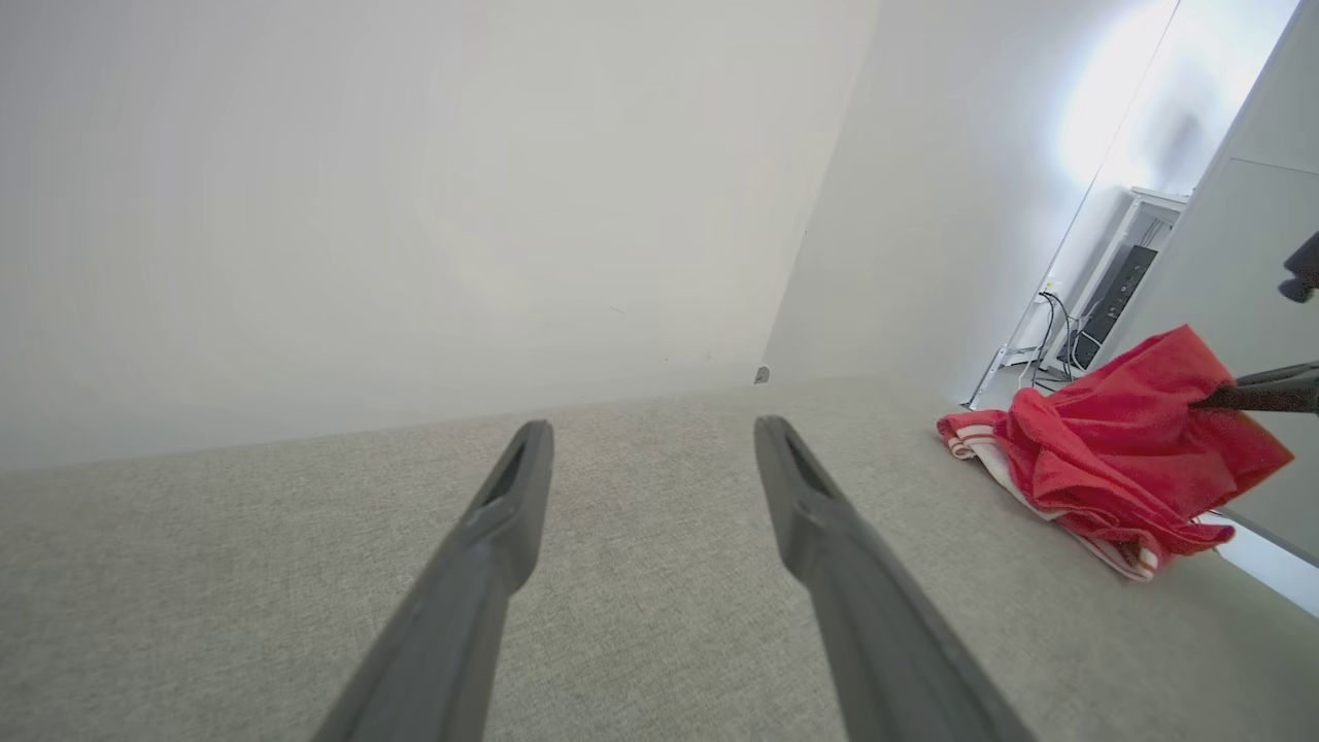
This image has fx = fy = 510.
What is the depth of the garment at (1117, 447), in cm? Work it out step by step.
Physical size ≈ 14.5 cm
Edge pixels: (1083, 377), (1172, 556)
Size in pixels = √((1172 - 1083)² + (556 - 377)²) = 200 px
Depth = focal length · physical size / size in pixels = 510 · 14.5 / 200 = 37.0 cm
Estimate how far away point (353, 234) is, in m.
0.359
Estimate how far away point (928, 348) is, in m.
0.991
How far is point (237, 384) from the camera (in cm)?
35.4
